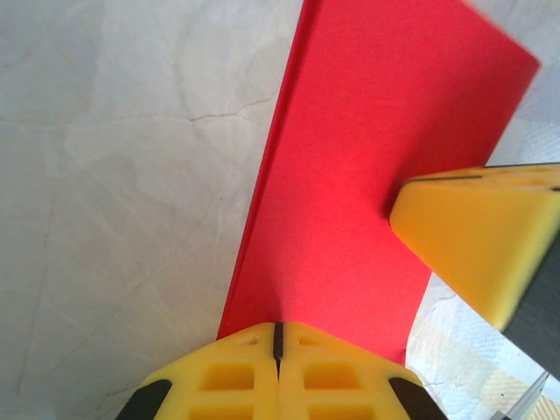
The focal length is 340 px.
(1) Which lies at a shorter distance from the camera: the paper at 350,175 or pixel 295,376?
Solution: Pixel 295,376
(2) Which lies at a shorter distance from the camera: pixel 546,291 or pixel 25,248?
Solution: Pixel 25,248
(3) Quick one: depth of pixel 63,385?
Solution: 6.2 cm
